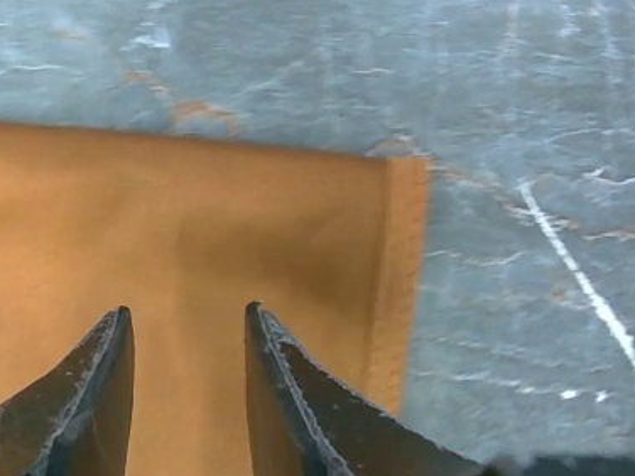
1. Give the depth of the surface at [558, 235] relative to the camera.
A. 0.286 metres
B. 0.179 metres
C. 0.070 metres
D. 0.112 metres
B.
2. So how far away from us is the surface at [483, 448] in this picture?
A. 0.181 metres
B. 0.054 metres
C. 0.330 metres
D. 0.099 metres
A.
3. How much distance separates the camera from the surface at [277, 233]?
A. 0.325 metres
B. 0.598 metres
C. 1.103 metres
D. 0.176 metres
D.
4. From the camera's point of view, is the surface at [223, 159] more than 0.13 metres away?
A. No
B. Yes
B.
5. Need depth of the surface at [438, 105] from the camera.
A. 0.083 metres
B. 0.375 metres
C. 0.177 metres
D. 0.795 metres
C.
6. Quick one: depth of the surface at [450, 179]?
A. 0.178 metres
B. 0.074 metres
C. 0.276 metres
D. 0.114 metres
A.
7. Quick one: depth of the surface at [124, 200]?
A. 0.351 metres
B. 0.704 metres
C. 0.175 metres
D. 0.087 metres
C.
